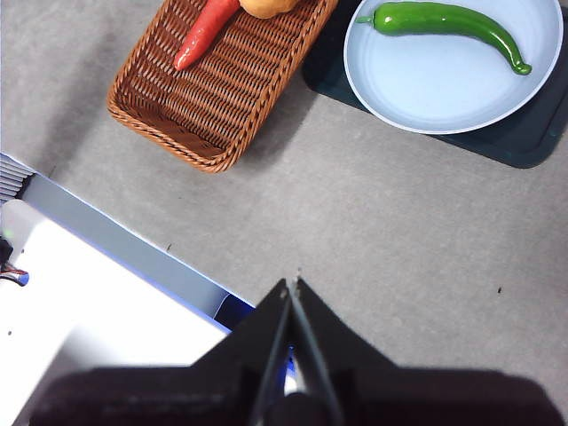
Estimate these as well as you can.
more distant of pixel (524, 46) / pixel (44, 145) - pixel (44, 145)
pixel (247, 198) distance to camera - 45 cm
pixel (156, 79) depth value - 48 cm
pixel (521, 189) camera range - 37 cm
